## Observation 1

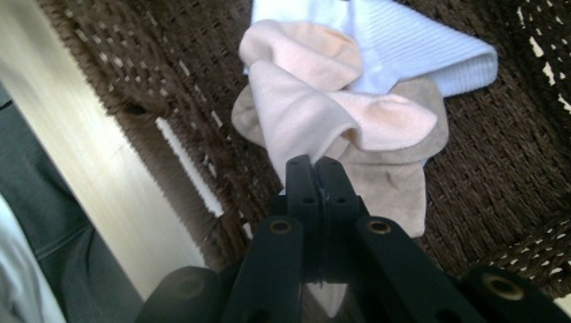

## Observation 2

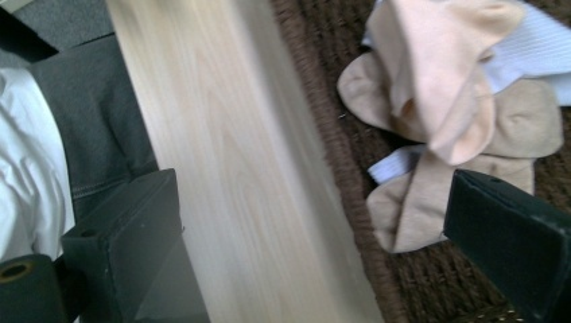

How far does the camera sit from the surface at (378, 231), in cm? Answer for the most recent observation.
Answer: About 23.1 centimetres.
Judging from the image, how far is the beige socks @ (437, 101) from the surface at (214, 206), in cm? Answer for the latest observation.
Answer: About 19.9 centimetres.
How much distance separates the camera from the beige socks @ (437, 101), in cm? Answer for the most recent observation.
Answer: About 19.5 centimetres.
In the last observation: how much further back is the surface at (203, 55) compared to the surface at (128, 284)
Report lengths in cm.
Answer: About 21.0 centimetres.
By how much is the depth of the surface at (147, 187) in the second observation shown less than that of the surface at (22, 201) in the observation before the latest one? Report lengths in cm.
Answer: 28.5 centimetres.
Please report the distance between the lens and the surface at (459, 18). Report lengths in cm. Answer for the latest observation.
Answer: About 19.6 centimetres.
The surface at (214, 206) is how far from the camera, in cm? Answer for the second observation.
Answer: About 26.8 centimetres.
